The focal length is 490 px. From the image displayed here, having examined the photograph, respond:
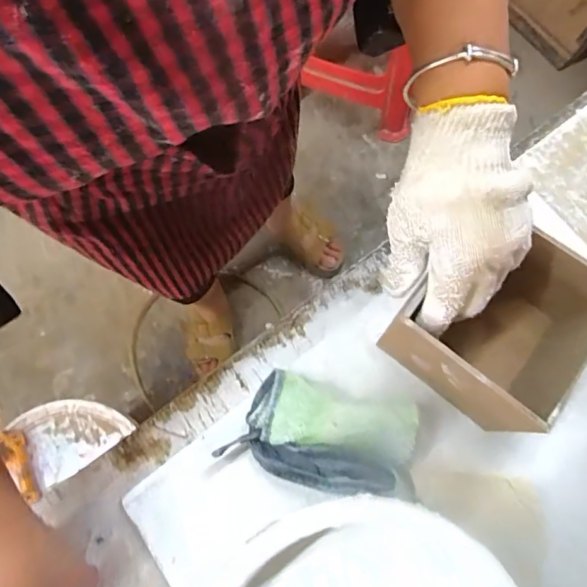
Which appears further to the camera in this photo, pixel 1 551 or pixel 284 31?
pixel 1 551

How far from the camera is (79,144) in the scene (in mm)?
206

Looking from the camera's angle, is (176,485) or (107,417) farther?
(107,417)

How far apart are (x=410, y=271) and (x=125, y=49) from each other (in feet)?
0.70

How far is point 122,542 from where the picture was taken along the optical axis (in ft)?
1.30

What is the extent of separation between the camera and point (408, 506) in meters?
0.32

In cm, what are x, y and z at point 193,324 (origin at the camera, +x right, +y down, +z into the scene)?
(-22.2, 6.7, 108.7)

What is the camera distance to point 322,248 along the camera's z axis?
1110 mm

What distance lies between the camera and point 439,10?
26.5 centimetres

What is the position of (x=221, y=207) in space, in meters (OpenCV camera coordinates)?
(-0.090, -0.109, 0.607)

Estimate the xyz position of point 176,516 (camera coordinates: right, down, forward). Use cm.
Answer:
(-9.1, 17.3, 38.9)

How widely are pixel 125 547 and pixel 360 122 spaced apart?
110.7 centimetres

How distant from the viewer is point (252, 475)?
39.4cm

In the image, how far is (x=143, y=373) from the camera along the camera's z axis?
1.12 meters

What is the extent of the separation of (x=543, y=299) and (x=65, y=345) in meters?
1.05

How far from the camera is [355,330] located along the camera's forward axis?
16.83 inches

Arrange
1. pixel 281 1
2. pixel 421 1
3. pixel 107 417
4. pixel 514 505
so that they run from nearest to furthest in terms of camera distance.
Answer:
pixel 281 1
pixel 421 1
pixel 514 505
pixel 107 417

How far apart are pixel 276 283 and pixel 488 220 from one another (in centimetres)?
89.9

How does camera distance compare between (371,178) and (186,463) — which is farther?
(371,178)

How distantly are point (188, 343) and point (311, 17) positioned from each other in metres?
0.93

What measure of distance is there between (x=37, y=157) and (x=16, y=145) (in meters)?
0.01

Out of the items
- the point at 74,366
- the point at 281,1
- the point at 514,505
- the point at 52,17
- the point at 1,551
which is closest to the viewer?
the point at 52,17

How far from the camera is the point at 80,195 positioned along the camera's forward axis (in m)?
0.43
